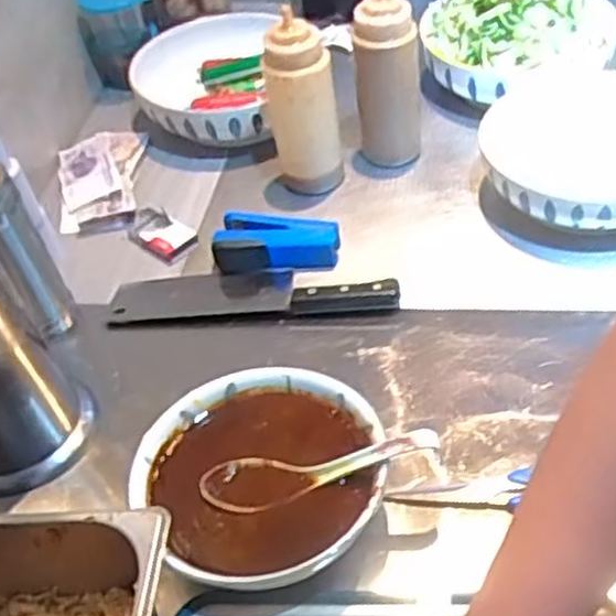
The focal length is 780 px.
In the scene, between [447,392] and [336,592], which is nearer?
[336,592]

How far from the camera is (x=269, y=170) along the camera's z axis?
91.4cm

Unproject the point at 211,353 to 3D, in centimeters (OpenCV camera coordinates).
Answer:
(-8.5, 4.2, 70.7)

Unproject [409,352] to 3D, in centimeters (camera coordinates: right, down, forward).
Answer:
(8.9, 3.9, 68.2)

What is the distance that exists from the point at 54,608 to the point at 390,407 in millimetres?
290

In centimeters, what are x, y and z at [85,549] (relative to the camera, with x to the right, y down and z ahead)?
(-14.3, 15.6, 50.4)

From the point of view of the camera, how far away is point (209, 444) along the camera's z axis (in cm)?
56.8

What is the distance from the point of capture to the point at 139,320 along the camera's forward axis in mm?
754

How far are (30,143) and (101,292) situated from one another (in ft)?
0.832

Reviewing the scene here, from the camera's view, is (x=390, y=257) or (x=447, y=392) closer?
(x=447, y=392)

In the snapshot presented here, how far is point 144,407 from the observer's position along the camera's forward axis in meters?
0.671

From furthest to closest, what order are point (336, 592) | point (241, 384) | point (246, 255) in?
point (246, 255) > point (241, 384) > point (336, 592)

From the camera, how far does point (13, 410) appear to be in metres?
0.624

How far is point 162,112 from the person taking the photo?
0.928 m

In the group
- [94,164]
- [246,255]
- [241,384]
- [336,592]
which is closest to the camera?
[336,592]

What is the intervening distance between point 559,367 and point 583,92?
0.382 m

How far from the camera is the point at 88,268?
0.803 meters

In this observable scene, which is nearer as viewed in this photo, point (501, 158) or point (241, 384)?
point (241, 384)

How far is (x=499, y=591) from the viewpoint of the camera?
0.355 meters

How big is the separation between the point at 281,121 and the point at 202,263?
0.164 metres

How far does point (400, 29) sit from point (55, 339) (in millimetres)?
449

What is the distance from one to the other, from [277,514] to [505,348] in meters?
0.261

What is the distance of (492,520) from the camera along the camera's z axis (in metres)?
0.541
